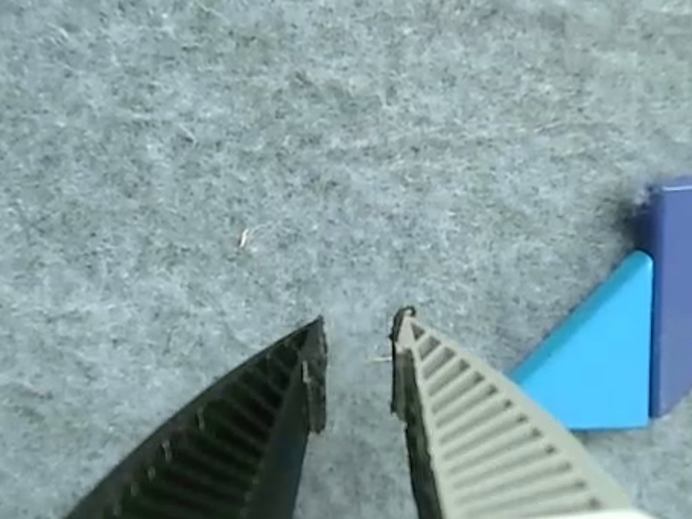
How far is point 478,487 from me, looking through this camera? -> The camera is separated from point 478,487 by 3.2 in.
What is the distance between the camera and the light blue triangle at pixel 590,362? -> Measured from the camera, the light blue triangle at pixel 590,362 is 5.2 in away.
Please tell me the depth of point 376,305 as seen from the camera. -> Measured from the camera, point 376,305 is 5.5 in away.
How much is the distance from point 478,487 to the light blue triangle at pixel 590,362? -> The estimated distance from the light blue triangle at pixel 590,362 to point 478,487 is 2.4 in.
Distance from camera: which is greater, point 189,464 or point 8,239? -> In this photo, of point 189,464 and point 8,239, the more distant one is point 8,239.
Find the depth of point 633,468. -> Point 633,468 sits 5.7 in from the camera.
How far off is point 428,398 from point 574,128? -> The actual distance between point 574,128 and point 428,398 is close to 2.5 in.
